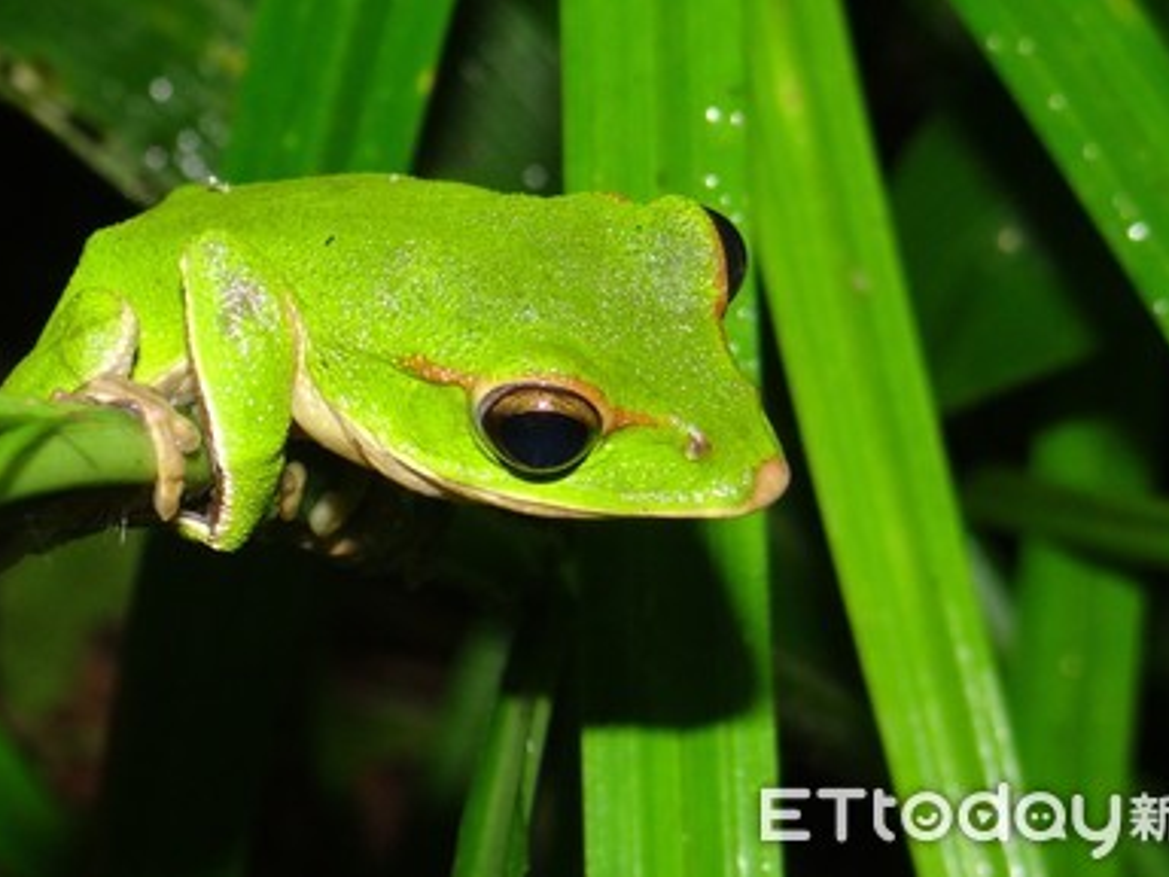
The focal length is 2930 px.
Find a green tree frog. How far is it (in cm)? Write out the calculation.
Position in the image: (418, 345)
Endpoints: (53, 321), (753, 388)
Span in the image = √((753 - 53)² + (388 - 321)²) = 703 px
Actual span ≈ 4.3 cm
Distance = focal length × actual span / span in the image = 2930 × 4.3 / 703 = 17.9 cm
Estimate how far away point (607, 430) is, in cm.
17.5
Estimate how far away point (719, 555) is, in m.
0.184
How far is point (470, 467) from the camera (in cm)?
17.8
